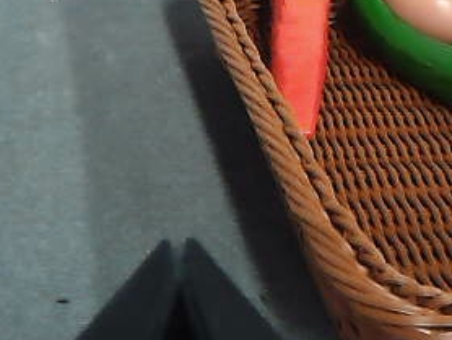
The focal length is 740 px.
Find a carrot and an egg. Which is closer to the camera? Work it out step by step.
Carrot: pixel (303, 20), depth: about 36.7 cm
Egg: pixel (431, 4), depth: about 41.1 cm
Depths: 36.7 < 41.1
Answer: carrot
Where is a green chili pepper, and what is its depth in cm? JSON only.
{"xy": [451, 70], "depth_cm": 37.2}
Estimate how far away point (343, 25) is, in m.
0.433
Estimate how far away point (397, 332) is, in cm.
19.6
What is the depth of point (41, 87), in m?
0.381
